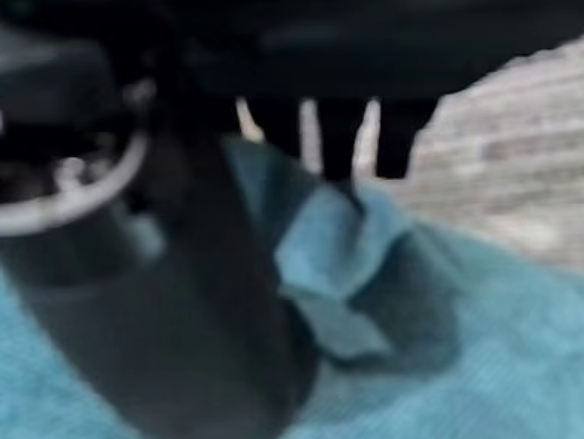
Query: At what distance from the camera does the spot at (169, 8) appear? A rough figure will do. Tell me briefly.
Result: The spot at (169, 8) is at a depth of 52 millimetres.
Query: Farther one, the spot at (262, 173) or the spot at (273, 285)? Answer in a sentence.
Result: Between the spot at (262, 173) and the spot at (273, 285), the greater distance from the camera belongs to the spot at (262, 173).
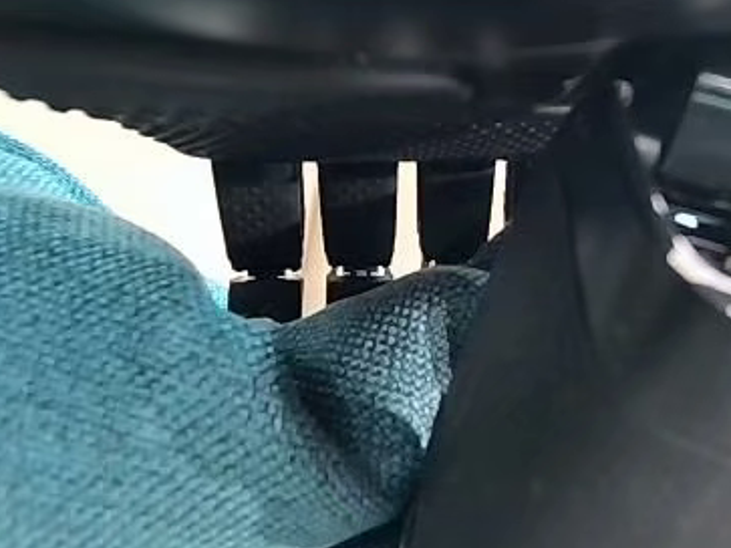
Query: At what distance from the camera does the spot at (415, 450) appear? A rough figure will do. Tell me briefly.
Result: The spot at (415, 450) is at a depth of 77 millimetres.
